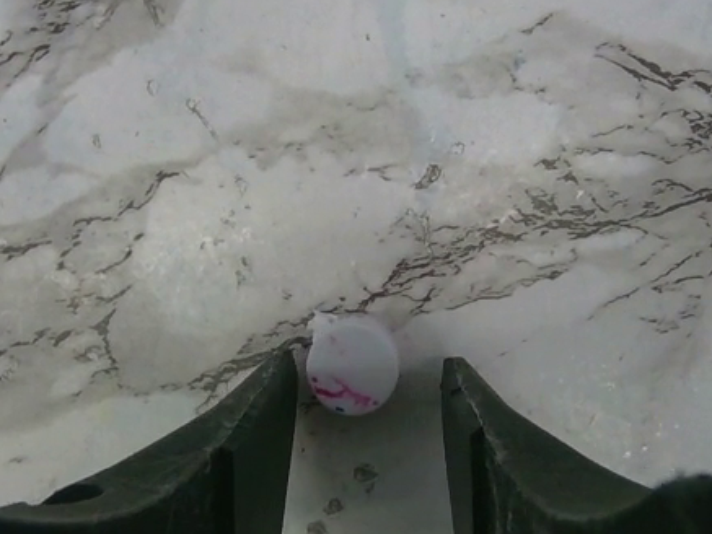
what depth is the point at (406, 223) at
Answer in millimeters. Roughly 153 mm.
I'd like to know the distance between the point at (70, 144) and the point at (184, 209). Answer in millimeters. Roughly 32 mm.
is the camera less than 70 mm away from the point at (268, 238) No.
